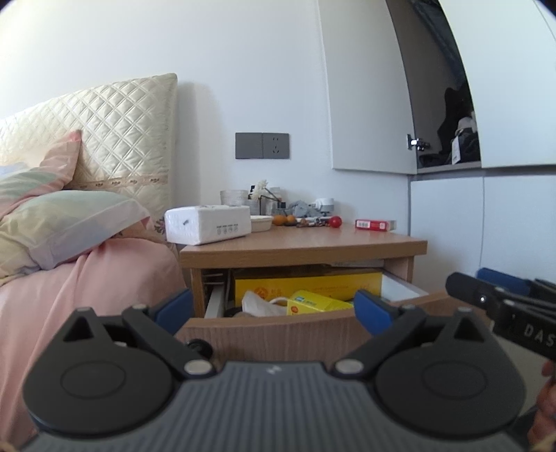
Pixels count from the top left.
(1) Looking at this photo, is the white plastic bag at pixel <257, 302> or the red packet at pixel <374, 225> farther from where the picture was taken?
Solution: The red packet
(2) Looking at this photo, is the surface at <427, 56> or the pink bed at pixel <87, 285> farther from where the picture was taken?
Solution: The surface at <427, 56>
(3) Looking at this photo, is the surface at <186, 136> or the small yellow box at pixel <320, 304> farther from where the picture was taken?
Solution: The surface at <186, 136>
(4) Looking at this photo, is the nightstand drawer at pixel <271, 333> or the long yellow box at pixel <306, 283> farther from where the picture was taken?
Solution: The long yellow box
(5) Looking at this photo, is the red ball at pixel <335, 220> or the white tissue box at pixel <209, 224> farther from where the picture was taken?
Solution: The red ball
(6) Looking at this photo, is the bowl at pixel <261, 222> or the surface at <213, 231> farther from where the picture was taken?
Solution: The bowl at pixel <261, 222>
